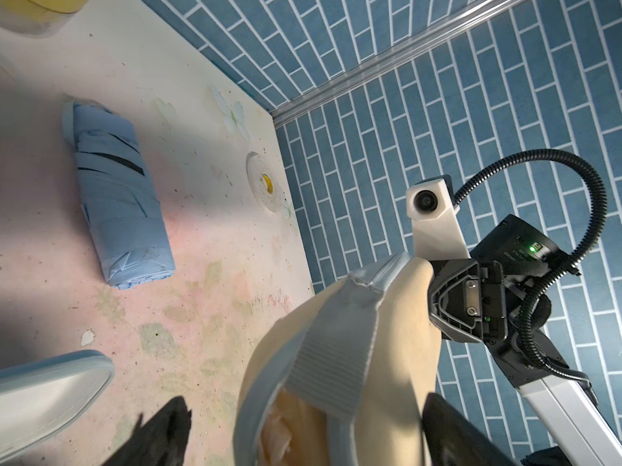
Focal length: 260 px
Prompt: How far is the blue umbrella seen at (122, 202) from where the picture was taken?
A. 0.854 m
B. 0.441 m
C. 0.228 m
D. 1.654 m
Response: C

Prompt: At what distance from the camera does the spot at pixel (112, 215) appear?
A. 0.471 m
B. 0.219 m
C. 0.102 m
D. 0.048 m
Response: B

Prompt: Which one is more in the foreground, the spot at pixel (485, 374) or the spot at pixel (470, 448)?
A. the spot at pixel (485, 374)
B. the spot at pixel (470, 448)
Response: B

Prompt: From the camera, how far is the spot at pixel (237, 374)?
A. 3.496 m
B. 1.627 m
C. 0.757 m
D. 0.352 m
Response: D

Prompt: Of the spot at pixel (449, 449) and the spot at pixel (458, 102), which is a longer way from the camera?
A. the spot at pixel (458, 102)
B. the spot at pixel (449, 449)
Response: A

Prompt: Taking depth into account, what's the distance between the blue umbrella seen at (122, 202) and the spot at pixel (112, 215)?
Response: 0.014 m

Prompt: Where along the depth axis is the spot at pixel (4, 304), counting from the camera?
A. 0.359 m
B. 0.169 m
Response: B

